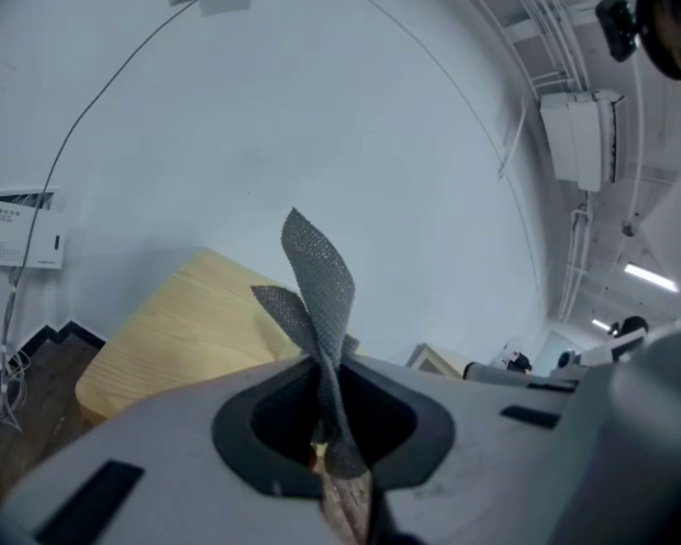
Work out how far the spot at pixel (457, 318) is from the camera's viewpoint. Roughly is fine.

136 centimeters

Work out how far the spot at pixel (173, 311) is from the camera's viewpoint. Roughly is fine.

27 centimeters

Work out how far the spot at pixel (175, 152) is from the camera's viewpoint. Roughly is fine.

42 centimeters

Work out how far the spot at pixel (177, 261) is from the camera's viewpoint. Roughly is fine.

55 centimeters

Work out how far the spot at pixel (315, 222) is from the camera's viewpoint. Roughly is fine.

70 centimeters

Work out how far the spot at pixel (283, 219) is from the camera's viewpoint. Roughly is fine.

65 centimeters

